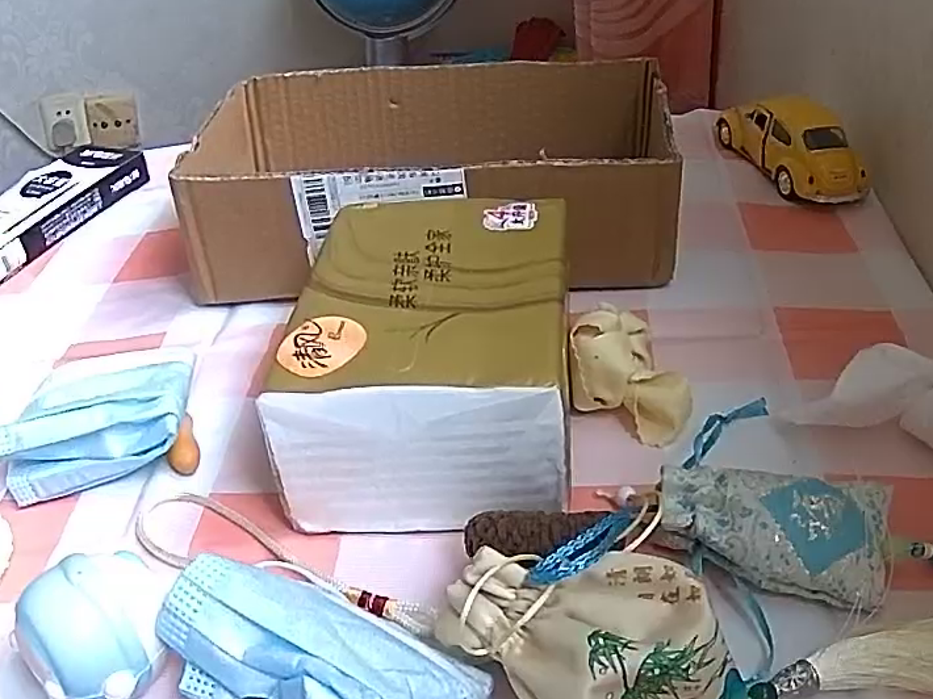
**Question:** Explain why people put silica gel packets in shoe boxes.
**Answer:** The packets absorb moisture, which helps keep the shoes dry and free of mould.

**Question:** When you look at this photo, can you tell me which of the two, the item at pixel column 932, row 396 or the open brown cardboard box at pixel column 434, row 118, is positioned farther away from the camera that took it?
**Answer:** Of the item at pixel column 932, row 396 and the open brown cardboard box at pixel column 434, row 118, the one farther from the camera is the open brown cardboard box.

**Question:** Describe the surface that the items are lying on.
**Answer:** They are on a table or similar flat surface covered with a pink and white checked cloth.

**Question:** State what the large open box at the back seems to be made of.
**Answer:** It seems to be made of corrugated cardboard.

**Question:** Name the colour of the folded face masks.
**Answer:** Light blue

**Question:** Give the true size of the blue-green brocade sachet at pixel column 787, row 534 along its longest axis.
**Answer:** The estimated length of the blue-green brocade sachet at pixel column 787, row 534 is 2.8 in.

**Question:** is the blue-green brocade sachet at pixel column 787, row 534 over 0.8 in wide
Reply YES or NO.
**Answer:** YES.

